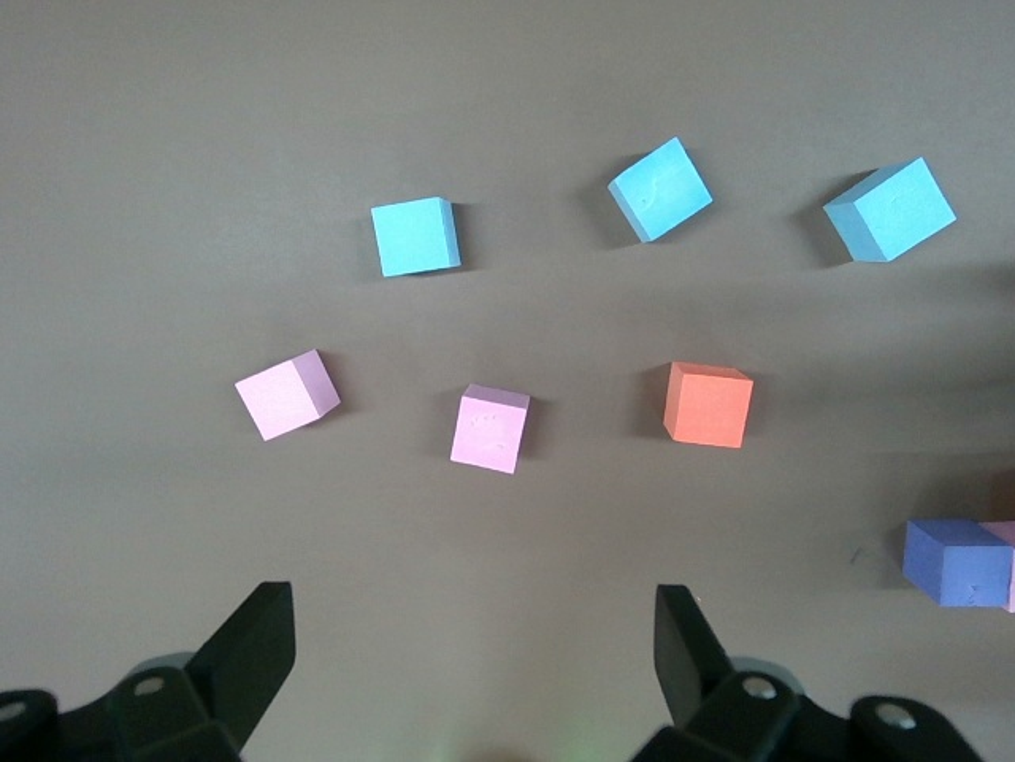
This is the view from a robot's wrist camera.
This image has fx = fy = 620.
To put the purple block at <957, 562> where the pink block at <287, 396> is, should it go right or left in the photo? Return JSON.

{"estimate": "left"}

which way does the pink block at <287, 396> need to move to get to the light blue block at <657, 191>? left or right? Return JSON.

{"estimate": "right"}

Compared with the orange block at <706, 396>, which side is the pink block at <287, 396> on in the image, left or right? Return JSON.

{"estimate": "left"}

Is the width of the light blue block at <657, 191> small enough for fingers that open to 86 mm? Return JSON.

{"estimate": true}

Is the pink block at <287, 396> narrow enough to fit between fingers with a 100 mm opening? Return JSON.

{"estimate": true}

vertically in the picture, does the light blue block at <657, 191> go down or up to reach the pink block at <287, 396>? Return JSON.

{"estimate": "down"}

